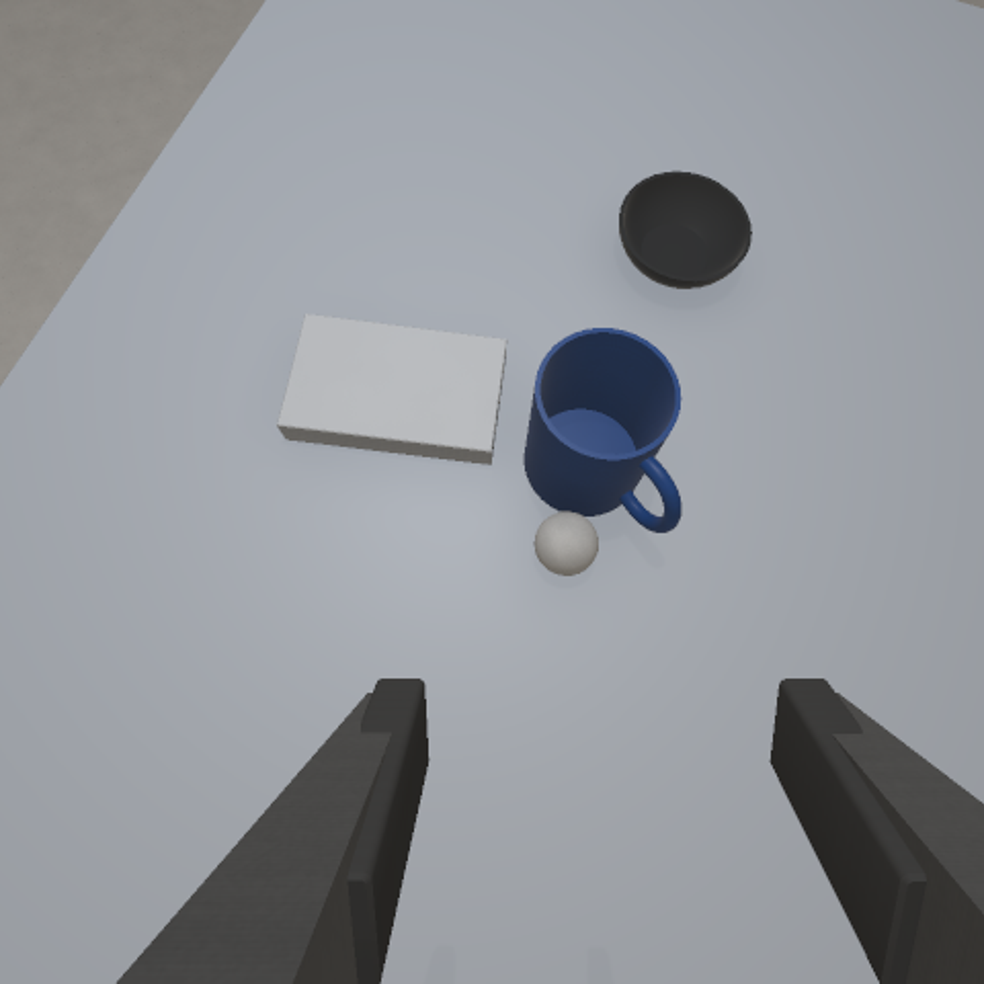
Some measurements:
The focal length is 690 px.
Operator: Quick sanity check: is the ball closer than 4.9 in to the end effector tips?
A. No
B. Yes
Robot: A.
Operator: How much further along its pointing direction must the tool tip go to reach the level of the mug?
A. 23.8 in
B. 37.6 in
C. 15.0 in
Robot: C.
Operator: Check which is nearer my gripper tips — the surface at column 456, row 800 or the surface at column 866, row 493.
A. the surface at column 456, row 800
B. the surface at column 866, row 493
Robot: A.
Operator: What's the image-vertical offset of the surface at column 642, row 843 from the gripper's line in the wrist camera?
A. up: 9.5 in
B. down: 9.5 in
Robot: B.
